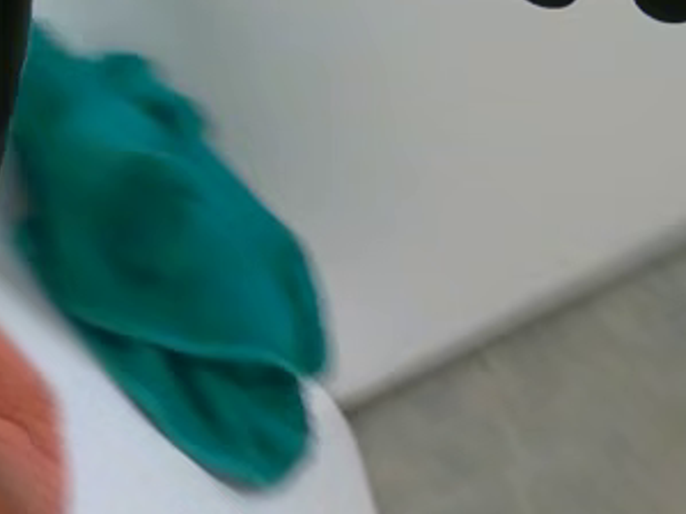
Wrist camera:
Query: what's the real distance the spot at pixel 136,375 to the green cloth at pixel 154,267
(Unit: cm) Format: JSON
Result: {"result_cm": 5.2}
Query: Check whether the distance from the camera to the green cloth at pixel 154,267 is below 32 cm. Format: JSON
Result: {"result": false}
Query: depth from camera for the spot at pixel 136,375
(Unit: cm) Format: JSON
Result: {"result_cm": 42.8}
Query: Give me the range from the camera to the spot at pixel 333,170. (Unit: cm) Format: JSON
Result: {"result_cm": 67.5}
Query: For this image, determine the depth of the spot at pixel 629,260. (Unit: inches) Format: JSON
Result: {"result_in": 31.3}
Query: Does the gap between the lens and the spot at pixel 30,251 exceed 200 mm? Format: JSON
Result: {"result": true}
